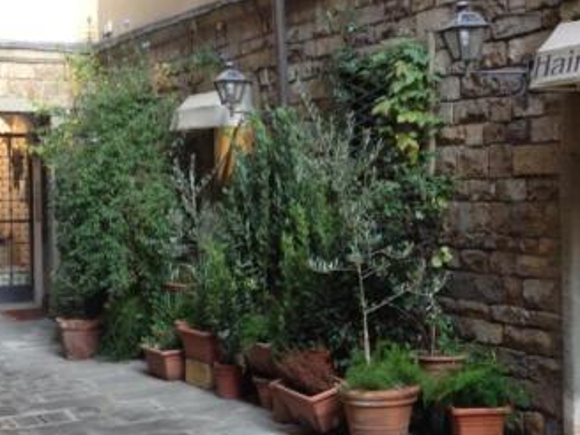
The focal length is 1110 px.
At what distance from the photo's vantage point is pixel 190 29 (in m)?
10.7

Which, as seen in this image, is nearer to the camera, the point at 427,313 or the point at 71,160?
the point at 427,313

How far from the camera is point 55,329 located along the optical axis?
1250 cm

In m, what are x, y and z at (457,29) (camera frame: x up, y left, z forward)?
(1.06, -0.94, 6.19)

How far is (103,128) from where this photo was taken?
1031cm

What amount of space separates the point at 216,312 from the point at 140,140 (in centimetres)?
250

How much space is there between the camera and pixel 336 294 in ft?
22.6

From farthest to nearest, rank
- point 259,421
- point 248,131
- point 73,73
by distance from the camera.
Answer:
point 73,73 → point 248,131 → point 259,421

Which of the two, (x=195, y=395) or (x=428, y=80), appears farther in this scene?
(x=195, y=395)

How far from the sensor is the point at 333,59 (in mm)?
7948

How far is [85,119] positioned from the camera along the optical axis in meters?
10.5

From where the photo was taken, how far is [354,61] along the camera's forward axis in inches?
300

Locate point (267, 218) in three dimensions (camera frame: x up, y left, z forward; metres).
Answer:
(-0.01, 0.15, 7.78)

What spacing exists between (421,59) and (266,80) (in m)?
2.56

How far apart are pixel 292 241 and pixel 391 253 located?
2.63 ft

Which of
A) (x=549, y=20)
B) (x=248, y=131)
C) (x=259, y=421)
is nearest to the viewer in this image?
(x=549, y=20)

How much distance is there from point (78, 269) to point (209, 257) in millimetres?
2220

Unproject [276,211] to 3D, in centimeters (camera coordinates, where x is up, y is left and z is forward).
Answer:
(4, 9, 781)

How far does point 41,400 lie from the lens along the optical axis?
8424mm

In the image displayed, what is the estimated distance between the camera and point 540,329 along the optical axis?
6.22m

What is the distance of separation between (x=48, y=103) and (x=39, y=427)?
611 cm

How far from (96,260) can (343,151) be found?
378cm

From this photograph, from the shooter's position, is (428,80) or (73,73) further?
(73,73)
